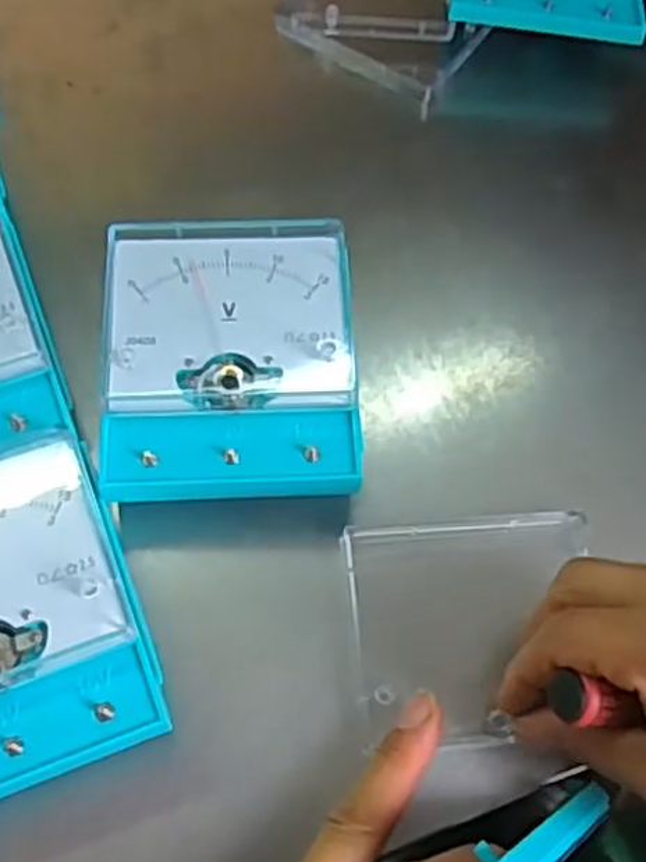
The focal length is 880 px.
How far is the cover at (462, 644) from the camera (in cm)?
33.1
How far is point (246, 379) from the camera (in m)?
0.339
